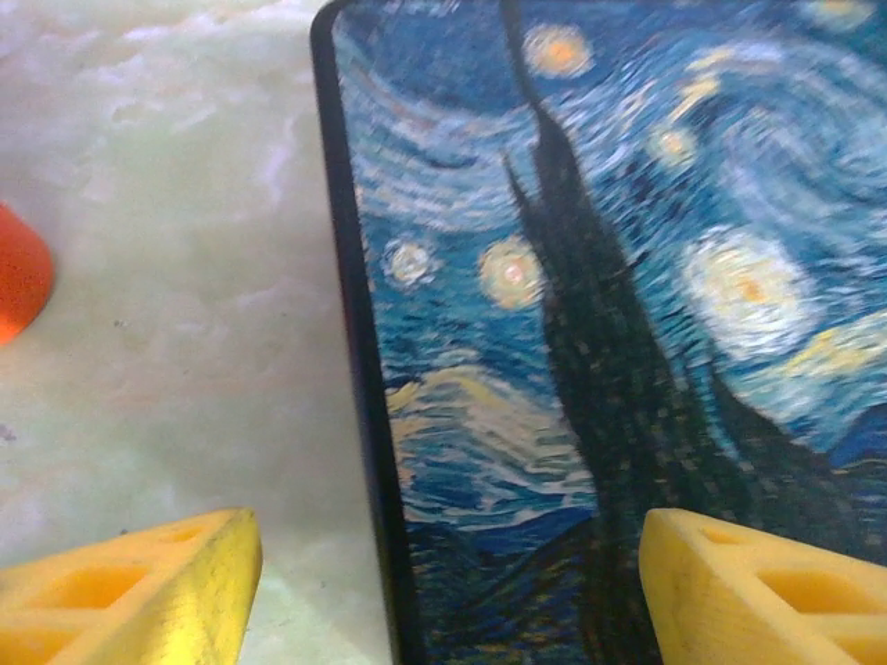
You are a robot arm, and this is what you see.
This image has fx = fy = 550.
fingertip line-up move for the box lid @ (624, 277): right 37 mm and up 26 mm
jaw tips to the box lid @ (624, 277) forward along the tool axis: 39 mm
